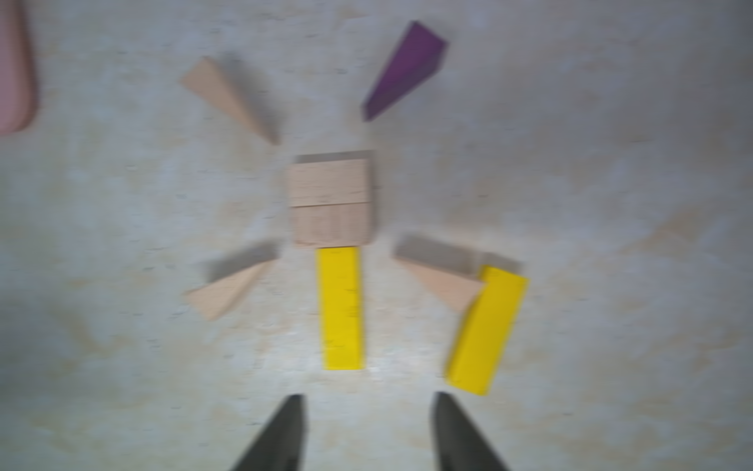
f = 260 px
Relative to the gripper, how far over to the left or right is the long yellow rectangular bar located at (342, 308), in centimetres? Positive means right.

-2.4

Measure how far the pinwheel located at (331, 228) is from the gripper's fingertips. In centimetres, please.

12.2

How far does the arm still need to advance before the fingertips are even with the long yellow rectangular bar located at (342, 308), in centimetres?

9.6

